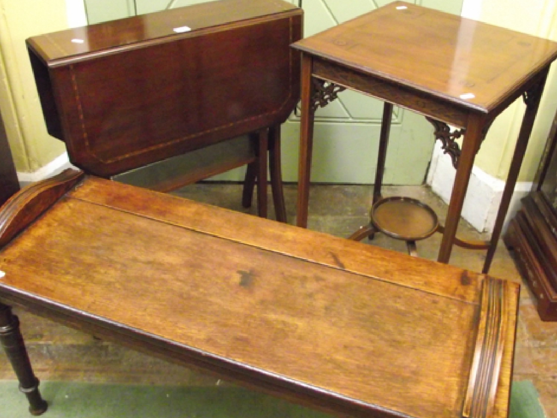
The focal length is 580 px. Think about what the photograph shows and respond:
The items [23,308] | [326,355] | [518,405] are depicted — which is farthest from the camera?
[518,405]

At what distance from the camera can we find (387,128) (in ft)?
7.03

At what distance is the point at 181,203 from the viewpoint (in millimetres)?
1621

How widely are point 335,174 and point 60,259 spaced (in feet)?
4.96

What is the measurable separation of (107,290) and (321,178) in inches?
59.8

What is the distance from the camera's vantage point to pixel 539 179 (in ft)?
7.17

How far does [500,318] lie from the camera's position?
4.04 feet

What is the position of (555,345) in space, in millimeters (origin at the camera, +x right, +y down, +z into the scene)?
(943, 466, 1938)

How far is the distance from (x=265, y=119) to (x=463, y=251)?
3.24 feet

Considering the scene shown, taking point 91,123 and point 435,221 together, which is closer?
point 91,123

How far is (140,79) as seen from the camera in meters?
1.67

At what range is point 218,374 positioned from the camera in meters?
1.23

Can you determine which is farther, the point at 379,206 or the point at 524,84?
the point at 379,206

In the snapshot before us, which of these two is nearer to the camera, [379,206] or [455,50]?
[455,50]

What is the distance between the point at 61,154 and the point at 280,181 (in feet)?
3.00

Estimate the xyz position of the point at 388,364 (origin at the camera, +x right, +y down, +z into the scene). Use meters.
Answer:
(0.22, 0.32, 1.16)

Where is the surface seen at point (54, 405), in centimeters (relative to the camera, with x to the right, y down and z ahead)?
(-67, 59, 173)

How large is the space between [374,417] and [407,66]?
34.8 inches

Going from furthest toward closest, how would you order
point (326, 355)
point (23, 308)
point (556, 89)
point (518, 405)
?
point (556, 89), point (518, 405), point (23, 308), point (326, 355)

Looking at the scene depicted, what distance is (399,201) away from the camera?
2.13 m

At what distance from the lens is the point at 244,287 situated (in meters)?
1.34

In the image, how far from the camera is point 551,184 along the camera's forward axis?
2.10 metres

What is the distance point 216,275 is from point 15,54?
1253 millimetres
